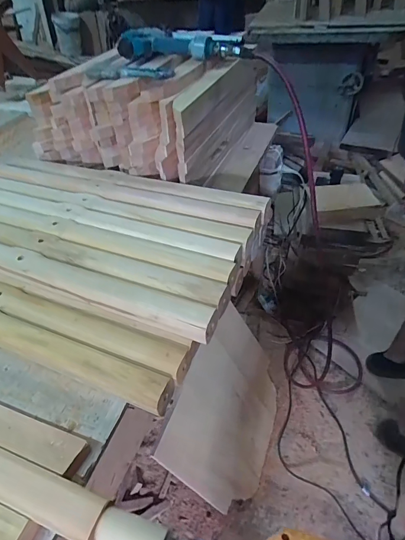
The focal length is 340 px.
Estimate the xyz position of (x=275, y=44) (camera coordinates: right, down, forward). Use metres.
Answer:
(0.356, -1.106, 1.686)

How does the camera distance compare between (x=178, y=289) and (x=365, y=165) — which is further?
(x=365, y=165)

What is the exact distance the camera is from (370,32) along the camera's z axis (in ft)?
5.178

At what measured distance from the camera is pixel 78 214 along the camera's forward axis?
2.215 ft

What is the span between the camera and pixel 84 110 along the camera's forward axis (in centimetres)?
80.8

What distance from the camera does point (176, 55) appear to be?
2.719ft

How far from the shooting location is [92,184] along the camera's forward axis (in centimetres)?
75.2

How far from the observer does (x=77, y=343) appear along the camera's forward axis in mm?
519

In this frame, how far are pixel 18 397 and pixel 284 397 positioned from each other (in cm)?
95.5

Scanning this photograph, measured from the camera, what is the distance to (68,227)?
25.54 inches

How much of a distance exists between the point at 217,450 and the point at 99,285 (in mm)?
632

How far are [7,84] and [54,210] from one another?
2.114m

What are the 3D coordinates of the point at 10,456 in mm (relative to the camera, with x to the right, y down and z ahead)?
(-236, 230, 424)

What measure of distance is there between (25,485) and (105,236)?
1.263 feet

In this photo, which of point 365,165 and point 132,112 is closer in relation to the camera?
point 132,112

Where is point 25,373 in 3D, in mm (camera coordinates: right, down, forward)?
(-275, 161, 534)

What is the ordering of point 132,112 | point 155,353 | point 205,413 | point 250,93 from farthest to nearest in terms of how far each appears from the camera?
point 250,93
point 205,413
point 132,112
point 155,353

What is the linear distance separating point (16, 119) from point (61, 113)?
0.620m

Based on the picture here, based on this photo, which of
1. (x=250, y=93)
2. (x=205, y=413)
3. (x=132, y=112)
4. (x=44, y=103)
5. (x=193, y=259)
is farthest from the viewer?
(x=250, y=93)

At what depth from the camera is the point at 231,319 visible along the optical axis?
1.043 metres

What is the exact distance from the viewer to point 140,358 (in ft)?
1.607

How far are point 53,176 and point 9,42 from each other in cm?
214.7
